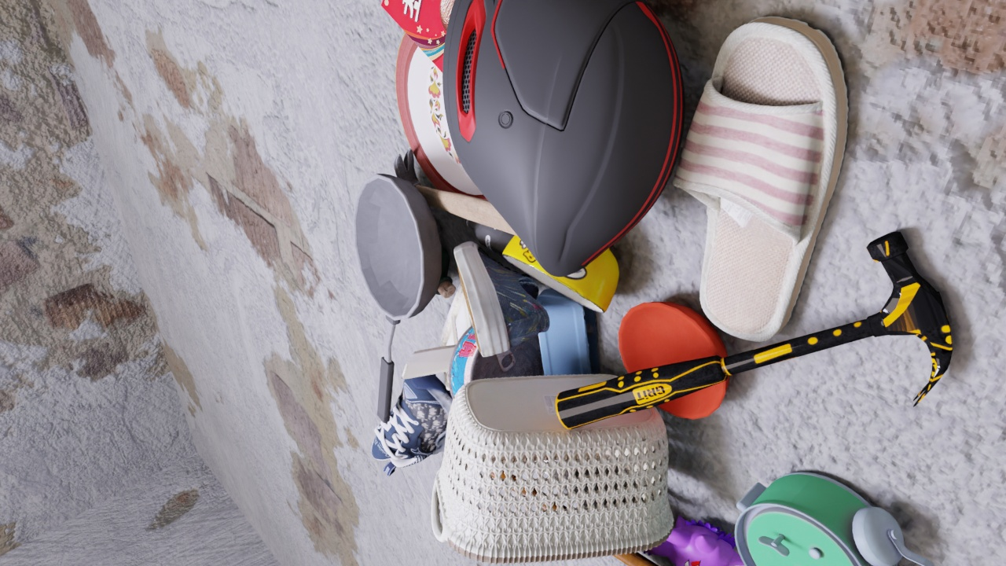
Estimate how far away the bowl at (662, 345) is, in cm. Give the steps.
Edge pixels: (674, 303), (674, 415)
Real size parallel to the image plane ≈ 10.8 cm
Apparent size = 415 - 303 = 112 px
Focal length ≈ 720 px
Depth = focal length × real size / apparent size = 720 × 10.8 / 112 = 69.4 cm
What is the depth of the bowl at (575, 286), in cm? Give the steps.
Edge pixels: (512, 237), (615, 292)
Real size parallel to the image plane ≈ 11.6 cm
Apparent size = √((615 - 512)² + (292 - 237)²) = 117 px
Depth = focal length × real size / apparent size = 720 × 11.6 / 117 = 71.4 cm
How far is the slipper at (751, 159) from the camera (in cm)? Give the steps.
Edge pixels: (809, 24), (710, 321)
Real size parallel to the image plane ≈ 24.2 cm
Apparent size = √((809 - 710)² + (321 - 24)²) = 313 px
Depth = focal length × real size / apparent size = 720 × 24.2 / 313 = 55.7 cm
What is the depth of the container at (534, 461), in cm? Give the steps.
Edge pixels: (434, 478), (667, 477)
Real size parallel to the image plane ≈ 23.9 cm
Apparent size = √((667 - 434)² + (478 - 477)²) = 233 px
Depth = focal length × real size / apparent size = 720 × 23.9 / 233 = 73.9 cm
